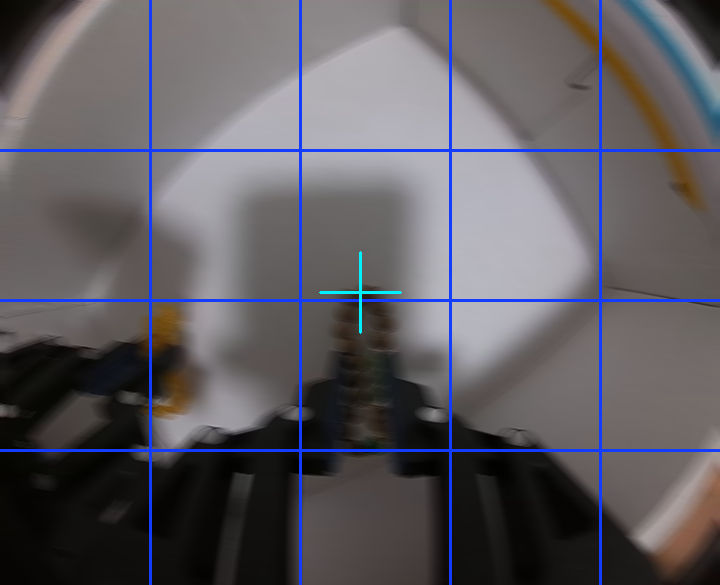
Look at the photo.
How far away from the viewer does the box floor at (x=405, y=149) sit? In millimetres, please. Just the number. 129
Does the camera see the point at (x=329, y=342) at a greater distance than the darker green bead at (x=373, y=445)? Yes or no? Yes
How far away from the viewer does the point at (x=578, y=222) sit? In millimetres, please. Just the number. 126
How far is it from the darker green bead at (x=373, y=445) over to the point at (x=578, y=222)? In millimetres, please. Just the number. 164
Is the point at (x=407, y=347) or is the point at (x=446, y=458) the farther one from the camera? point at (x=407, y=347)
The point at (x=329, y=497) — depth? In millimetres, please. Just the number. 139
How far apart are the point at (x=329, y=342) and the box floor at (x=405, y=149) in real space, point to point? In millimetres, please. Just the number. 108
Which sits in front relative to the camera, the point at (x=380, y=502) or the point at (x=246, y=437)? point at (x=246, y=437)
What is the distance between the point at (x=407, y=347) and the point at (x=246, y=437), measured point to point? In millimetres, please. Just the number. 90
